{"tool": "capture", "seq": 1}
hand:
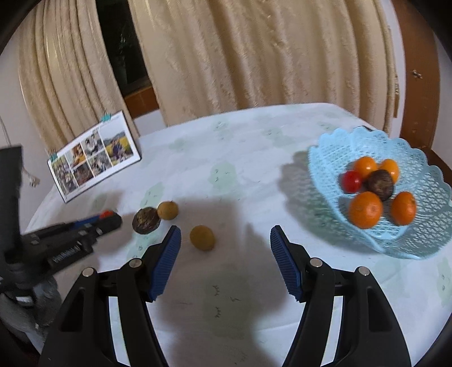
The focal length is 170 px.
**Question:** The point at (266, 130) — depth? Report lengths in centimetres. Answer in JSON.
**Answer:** {"result_cm": 36.6}

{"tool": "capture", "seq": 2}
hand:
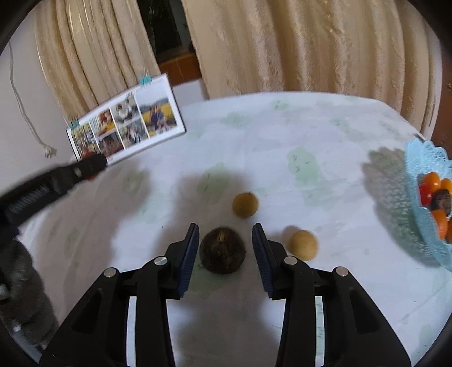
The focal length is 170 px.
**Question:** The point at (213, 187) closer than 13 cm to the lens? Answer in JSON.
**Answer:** {"result": false}

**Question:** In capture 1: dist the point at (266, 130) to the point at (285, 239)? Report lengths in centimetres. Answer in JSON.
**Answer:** {"result_cm": 31.6}

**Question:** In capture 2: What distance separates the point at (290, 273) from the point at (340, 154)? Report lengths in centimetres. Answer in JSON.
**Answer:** {"result_cm": 22.2}

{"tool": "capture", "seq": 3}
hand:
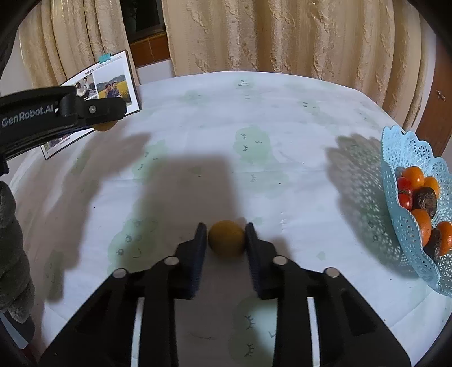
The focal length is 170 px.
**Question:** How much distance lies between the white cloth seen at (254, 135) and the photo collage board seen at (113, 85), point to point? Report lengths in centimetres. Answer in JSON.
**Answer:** {"result_cm": 30.1}

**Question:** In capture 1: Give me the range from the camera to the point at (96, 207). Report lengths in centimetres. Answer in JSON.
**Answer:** {"result_cm": 29.2}

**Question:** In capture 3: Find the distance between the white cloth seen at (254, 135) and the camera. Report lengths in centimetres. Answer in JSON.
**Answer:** {"result_cm": 20.5}

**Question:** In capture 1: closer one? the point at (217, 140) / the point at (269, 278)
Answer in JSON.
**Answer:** {"result": "point at (269, 278)"}

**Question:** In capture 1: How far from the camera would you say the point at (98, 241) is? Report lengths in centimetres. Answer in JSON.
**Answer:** {"result_cm": 21.7}

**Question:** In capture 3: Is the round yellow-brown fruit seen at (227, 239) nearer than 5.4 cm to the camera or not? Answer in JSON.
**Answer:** {"result": false}

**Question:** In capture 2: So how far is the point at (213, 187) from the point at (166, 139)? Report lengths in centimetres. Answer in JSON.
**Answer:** {"result_cm": 20.5}

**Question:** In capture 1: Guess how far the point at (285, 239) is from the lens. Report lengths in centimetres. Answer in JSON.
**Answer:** {"result_cm": 9.5}

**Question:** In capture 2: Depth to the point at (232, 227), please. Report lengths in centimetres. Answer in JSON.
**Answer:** {"result_cm": 17.8}

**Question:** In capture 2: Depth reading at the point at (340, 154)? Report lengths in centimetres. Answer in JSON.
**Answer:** {"result_cm": 21.4}

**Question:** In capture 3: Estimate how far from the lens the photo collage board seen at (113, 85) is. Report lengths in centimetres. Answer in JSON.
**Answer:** {"result_cm": 25.5}

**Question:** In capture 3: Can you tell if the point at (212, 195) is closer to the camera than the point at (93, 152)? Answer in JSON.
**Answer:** {"result": true}

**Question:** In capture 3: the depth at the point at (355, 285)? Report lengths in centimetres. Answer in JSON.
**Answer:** {"result_cm": 8.6}

